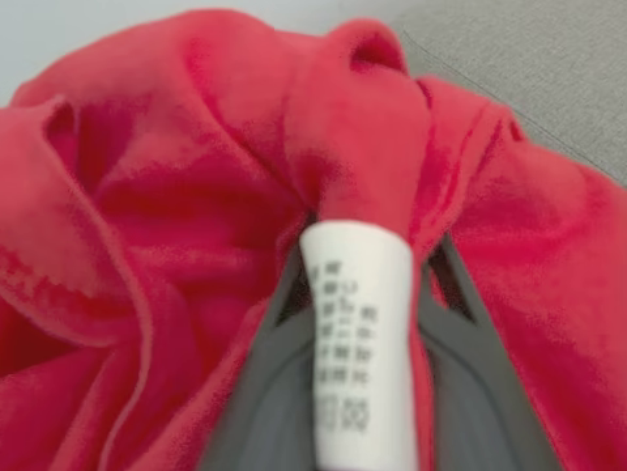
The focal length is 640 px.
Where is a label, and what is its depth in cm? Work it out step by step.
Pixel: (359, 359)
Opposite edges: (314, 357), (410, 355)
Size in pixels = √((410 - 314)² + (357 - 355)²) = 96 px
Actual size ≈ 1.1 cm
Depth = focal length × actual size / size in pixels = 640 × 1.1 / 96 = 7.3 cm
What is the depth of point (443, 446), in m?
0.07
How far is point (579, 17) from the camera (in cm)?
58.1
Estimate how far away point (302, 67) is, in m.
0.10
